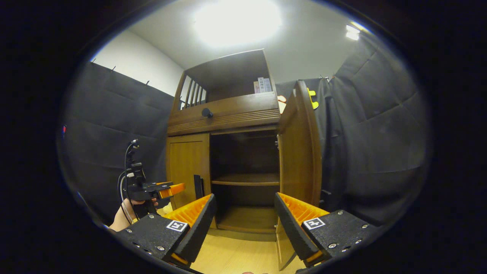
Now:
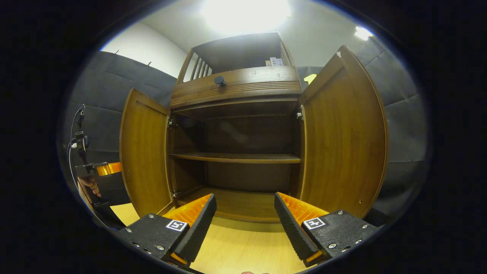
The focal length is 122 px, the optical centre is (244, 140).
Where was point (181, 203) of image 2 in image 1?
hidden
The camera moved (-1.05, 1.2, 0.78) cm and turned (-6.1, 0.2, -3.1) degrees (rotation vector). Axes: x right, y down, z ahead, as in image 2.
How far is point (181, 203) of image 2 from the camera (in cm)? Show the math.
In image 1: hidden, so can't triangulate
Depth ≈ 43.9 cm
